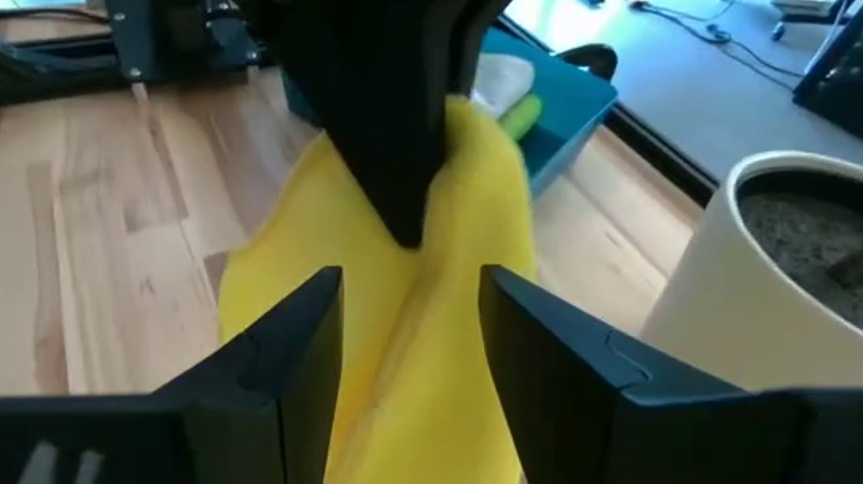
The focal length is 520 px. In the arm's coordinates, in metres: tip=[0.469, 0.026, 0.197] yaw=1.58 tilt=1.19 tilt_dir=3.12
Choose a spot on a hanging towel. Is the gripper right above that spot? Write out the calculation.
Hanging towel: pixel (402, 269)
Going straight down, the gripper lands at: (404, 343)
Offset right in the image: about 0.001 m
Offset up in the image: about 0.023 m
Image right, in the arm's axes = (cos(yaw), sin(yaw)) = (cos(1.58), sin(1.58)) = (-0.009, 1.000)
Image up, in the arm's axes = (-sin(yaw), cos(yaw)) = (-1.000, -0.009)
Move = offset right * image right + offset up * image up = 0.001 * (-0.009, 1.000) + 0.023 * (-1.000, -0.009) = (-0.023, 0.001) m
Goal = tip + move = (0.469, 0.026) + (-0.023, 0.001) = (0.446, 0.027) m
Length of the move = sqrt((-0.023)^2 + 0.001^2) = 0.023 m
Lined up (within 0.02 m)? 0.023 >= 0.02, so no
